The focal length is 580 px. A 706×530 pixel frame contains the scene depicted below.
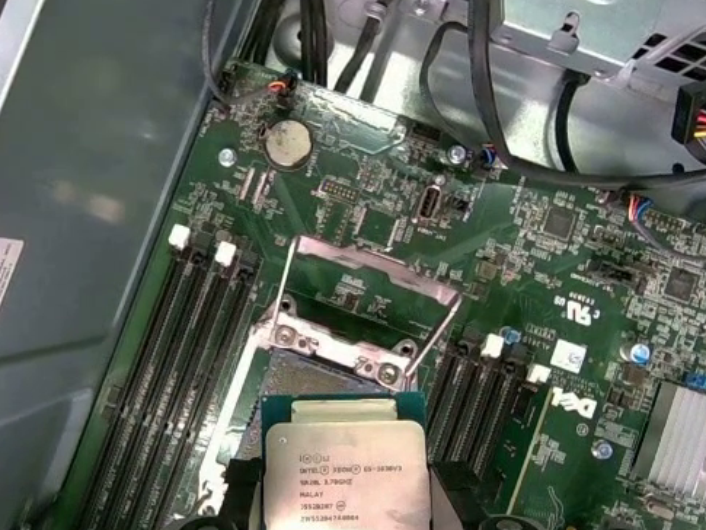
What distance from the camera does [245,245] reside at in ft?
0.816

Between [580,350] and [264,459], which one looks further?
[580,350]

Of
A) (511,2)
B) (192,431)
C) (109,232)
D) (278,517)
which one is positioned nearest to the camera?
(278,517)

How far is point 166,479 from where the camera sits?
0.242 m

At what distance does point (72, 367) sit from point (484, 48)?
0.187 metres

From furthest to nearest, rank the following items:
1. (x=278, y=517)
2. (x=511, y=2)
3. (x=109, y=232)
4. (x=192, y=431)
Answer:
(x=192, y=431) > (x=109, y=232) > (x=511, y=2) > (x=278, y=517)

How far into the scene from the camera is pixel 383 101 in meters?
0.270

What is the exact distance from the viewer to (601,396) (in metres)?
0.255

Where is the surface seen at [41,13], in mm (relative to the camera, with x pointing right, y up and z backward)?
(-59, 48, -104)

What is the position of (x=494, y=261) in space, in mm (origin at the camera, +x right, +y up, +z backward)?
(61, 2, -255)

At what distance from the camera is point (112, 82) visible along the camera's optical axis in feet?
0.524

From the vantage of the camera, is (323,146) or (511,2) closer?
(511,2)

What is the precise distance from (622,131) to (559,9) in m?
0.117

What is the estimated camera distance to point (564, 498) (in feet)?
0.828

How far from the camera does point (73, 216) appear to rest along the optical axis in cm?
16.8

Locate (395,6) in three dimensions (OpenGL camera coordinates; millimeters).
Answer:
(20, 123, -272)

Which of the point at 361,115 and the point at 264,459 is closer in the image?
the point at 264,459

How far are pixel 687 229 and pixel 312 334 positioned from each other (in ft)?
0.558

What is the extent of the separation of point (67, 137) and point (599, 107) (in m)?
0.232

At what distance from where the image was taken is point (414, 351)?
0.250m

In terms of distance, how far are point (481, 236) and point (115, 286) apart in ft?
0.510

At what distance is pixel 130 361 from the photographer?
0.799 feet

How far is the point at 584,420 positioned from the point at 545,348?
35mm
